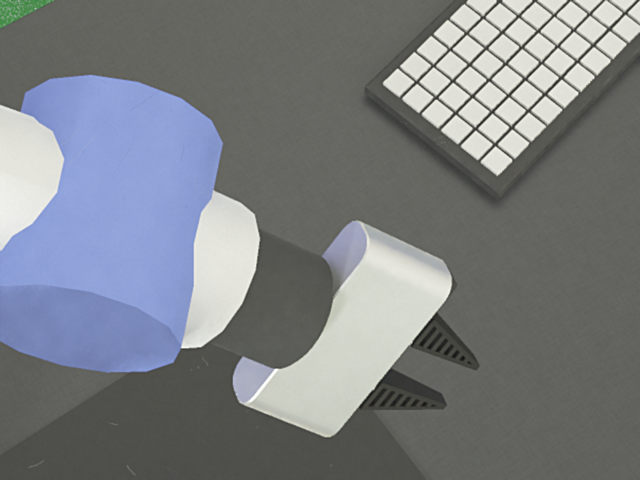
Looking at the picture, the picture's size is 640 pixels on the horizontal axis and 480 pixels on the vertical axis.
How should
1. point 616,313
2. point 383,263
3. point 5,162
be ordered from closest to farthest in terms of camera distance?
point 5,162
point 383,263
point 616,313

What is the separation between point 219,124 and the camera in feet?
5.08

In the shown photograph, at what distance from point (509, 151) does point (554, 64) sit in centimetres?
8.2

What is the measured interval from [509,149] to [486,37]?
0.311 ft

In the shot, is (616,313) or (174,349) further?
(616,313)

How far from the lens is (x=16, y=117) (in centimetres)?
101.4

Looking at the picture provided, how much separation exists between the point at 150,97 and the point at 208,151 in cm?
4.3

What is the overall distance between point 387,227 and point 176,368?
0.19 m

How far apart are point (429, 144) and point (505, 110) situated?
61 mm

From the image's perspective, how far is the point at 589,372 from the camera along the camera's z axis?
4.836 feet

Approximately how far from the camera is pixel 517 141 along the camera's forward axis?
1.53 metres

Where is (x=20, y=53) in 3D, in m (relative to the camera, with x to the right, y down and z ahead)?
(-0.224, -0.139, 1.569)

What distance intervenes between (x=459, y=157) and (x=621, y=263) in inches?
5.50

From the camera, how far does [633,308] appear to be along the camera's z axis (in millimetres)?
1496

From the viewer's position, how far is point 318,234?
151.3 centimetres

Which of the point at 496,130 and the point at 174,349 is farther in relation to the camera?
the point at 496,130

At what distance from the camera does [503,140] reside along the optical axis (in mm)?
1530

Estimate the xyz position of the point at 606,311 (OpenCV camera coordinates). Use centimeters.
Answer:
(20.4, 5.1, 149.4)

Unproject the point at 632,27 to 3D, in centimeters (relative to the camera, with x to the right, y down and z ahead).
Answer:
(23.4, -15.9, 157.4)

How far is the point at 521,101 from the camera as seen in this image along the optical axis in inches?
60.80

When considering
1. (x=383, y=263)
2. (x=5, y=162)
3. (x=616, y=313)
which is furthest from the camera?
(x=616, y=313)

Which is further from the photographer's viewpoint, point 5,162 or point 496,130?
point 496,130

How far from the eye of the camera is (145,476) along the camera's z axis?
1431 millimetres
